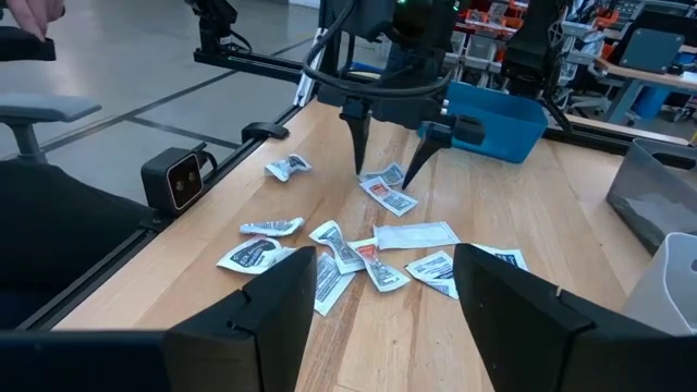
Find the distance between pixel (260,221) and pixel (113,86). (in mm) Answer: Approx. 2681 millimeters
Between pixel (527,135) and pixel (260,119), how far is it (mm)? Answer: Approx. 2037 millimeters
what's the gap in depth from pixel (462,338) to pixel (668,162)
(in mm) Answer: Approx. 200 millimeters
Pixel (260,221) closer than pixel (113,86)? Return a boolean. Answer: True
distance camera pixel (600,40)
(in mm) Answer: Approx. 1714 millimeters
How do pixel (260,119) and pixel (527,135) compare, which is closer to the camera? Answer: Pixel (527,135)
In the actual world, pixel (462,338) is how far from pixel (600,40) (mm)? Answer: Approx. 2032 millimeters
